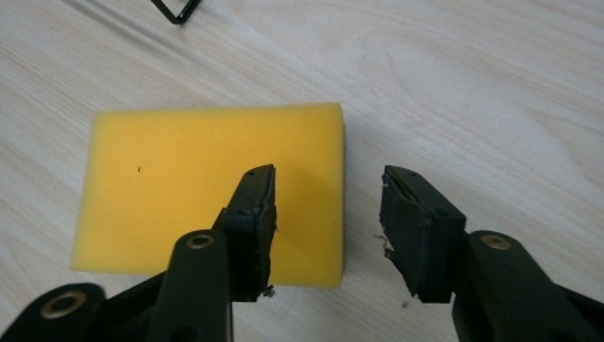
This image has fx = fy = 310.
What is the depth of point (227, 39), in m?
0.170
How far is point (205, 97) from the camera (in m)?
0.165
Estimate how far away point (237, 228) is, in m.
0.071
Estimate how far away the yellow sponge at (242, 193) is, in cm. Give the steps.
True span ≈ 10.9 cm
Edges: (82, 192), (343, 195)
Span in the image = √((343 − 82)² + (195 − 192)²) = 261 px
Distance = focal length × true span ÷ span in the image = 310 × 10.9 ÷ 261 = 12.9 cm
